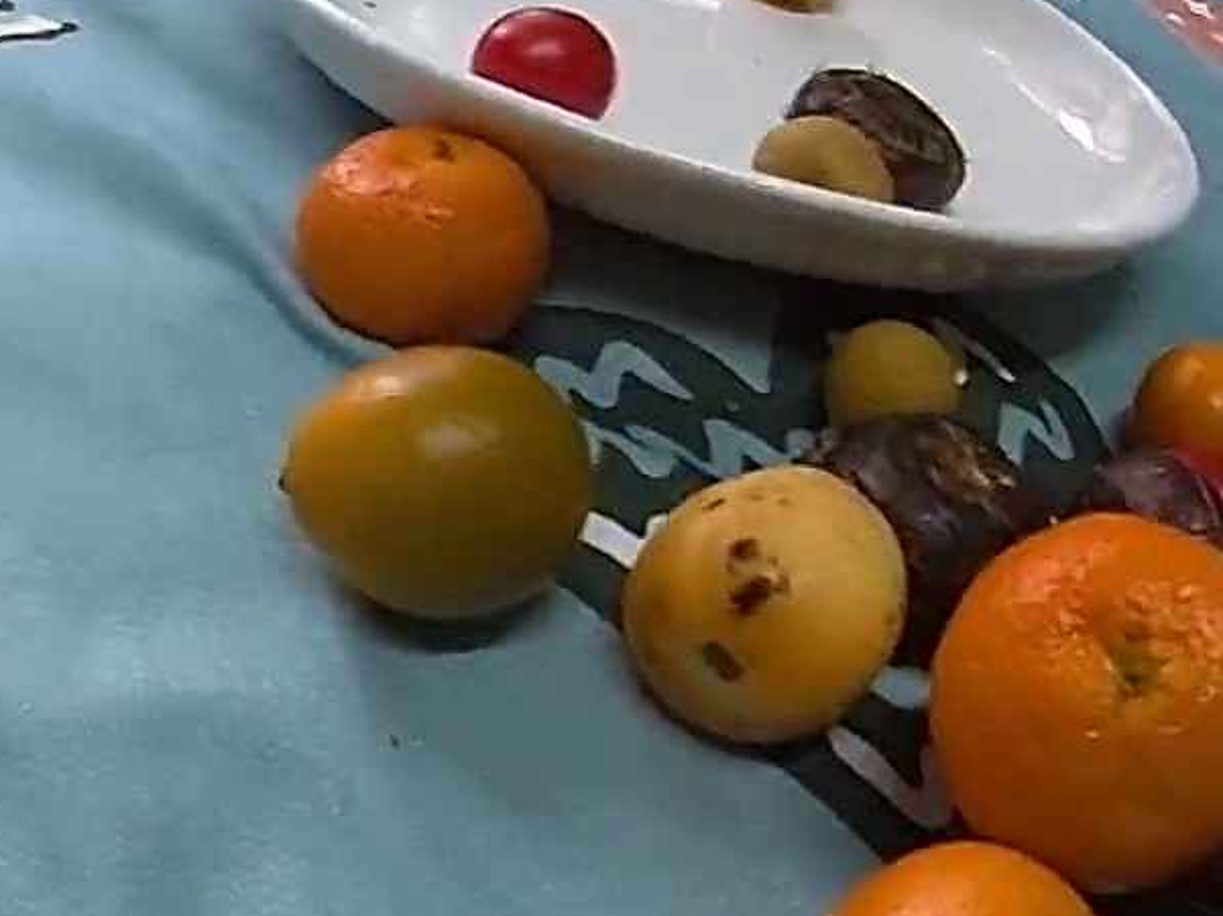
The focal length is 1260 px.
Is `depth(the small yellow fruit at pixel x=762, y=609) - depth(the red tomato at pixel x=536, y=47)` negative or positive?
Negative.
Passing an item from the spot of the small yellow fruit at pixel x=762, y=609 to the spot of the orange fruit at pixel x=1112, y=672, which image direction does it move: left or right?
Right.
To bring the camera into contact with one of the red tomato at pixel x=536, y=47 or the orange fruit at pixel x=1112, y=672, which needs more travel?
The red tomato.
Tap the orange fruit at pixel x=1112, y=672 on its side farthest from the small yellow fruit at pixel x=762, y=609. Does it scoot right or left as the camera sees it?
Left.
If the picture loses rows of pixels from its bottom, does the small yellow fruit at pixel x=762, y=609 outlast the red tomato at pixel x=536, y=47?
No.
